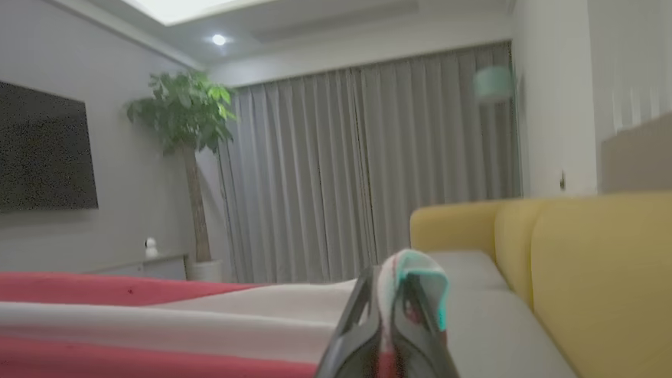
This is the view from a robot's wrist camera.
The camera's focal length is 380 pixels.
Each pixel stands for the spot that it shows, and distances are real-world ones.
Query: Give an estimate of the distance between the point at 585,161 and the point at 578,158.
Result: 11.1 centimeters
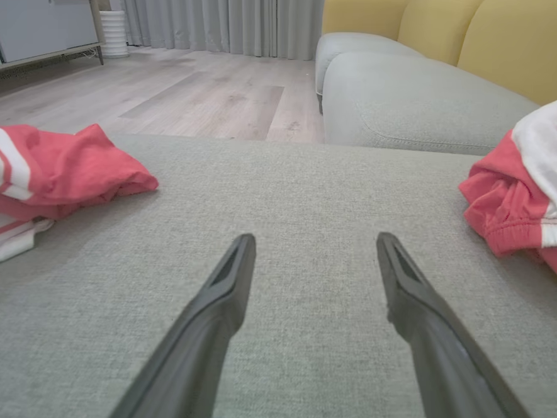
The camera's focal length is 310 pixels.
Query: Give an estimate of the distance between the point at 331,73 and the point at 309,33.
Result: 232.4 centimeters
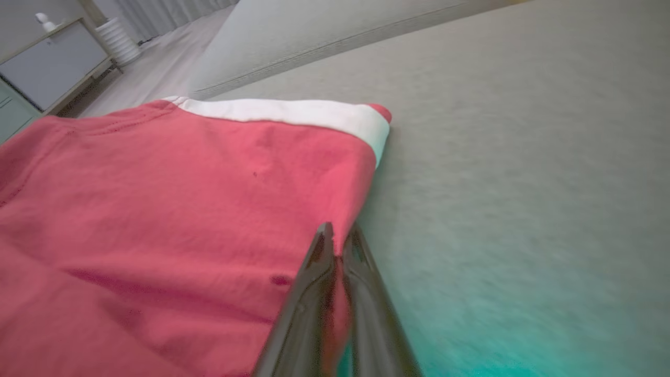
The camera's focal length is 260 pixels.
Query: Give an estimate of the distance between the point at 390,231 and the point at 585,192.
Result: 7.1 centimeters
